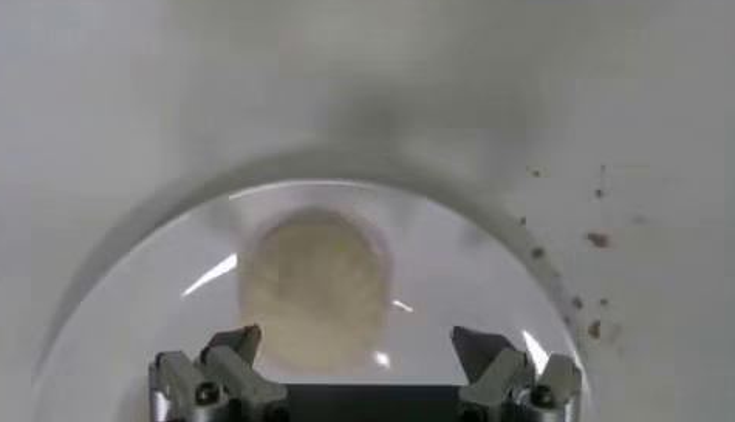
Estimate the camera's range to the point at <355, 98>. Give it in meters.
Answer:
Roughly 0.296 m from the viewpoint.
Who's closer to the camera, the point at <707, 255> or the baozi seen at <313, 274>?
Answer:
That would be the baozi seen at <313, 274>.
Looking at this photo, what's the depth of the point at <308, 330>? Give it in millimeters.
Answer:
The depth is 279 mm.
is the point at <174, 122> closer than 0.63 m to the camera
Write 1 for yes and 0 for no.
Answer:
1
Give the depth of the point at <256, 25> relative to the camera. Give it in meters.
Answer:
Around 0.290 m.
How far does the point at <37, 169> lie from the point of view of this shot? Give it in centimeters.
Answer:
The camera is 26.8 cm from the point at <37, 169>.
